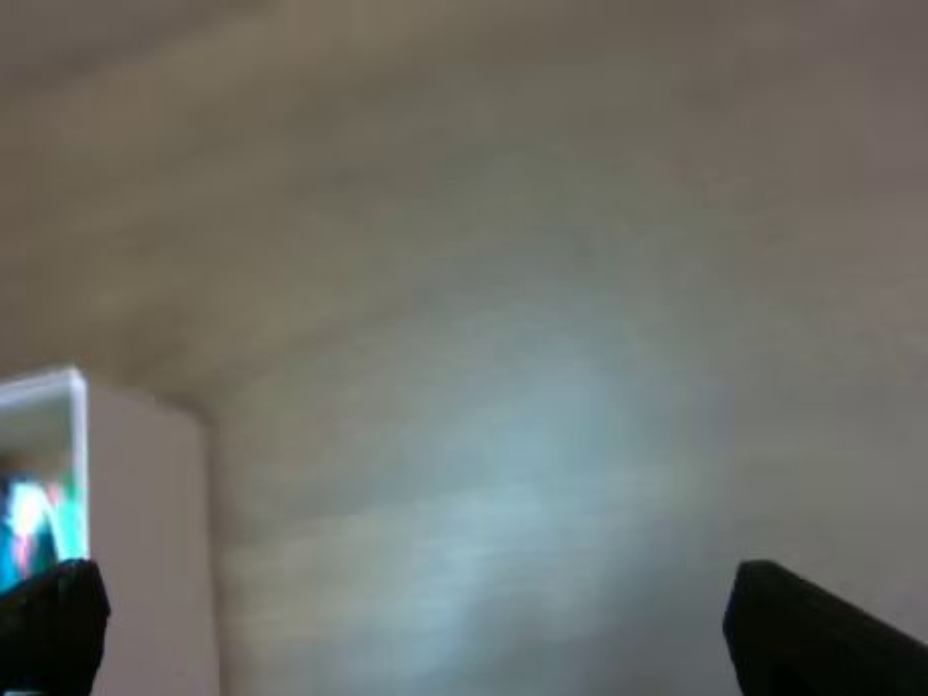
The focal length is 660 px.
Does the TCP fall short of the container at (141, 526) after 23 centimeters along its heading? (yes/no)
no
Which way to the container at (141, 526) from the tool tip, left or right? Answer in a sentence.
Horizontally, the container at (141, 526) is offset from the gripper to the left.
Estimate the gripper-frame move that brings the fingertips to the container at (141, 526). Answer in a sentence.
Move 12.1 centimeters to the left, 12.0 centimeters down and 16.4 centimeters forward.
